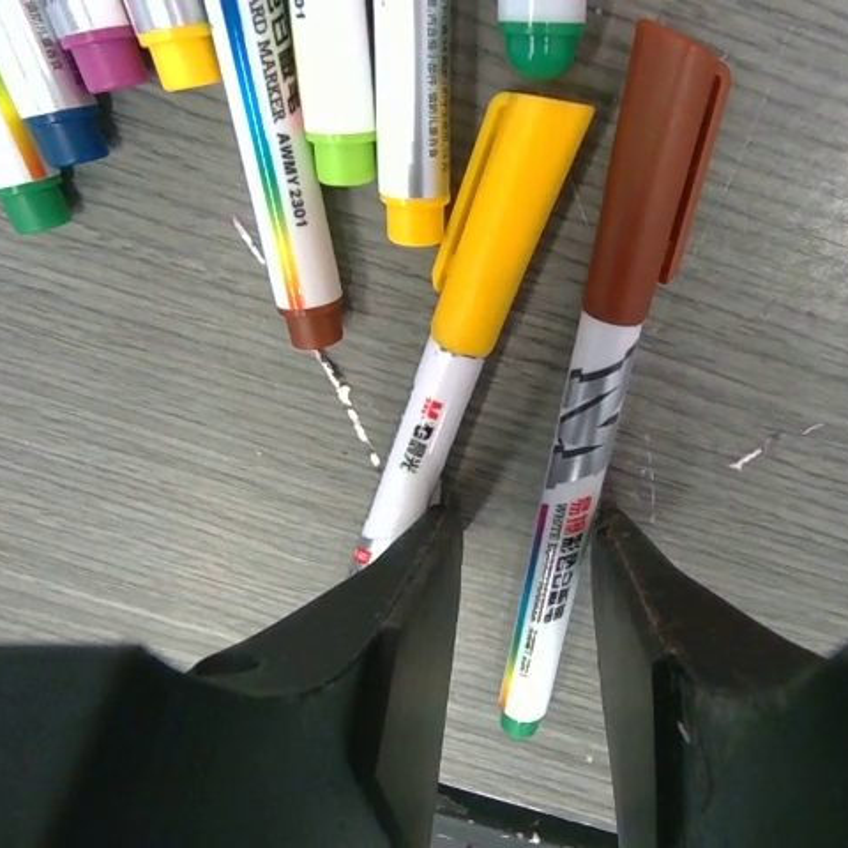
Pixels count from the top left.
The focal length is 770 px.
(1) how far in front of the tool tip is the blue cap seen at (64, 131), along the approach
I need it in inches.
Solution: 1.0in more.
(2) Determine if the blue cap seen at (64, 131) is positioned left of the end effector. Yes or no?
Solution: Yes.
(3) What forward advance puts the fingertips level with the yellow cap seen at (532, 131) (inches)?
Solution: 0.7in or so.
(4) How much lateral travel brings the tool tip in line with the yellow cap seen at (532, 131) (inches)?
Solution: Roughly 0.1in to the right.
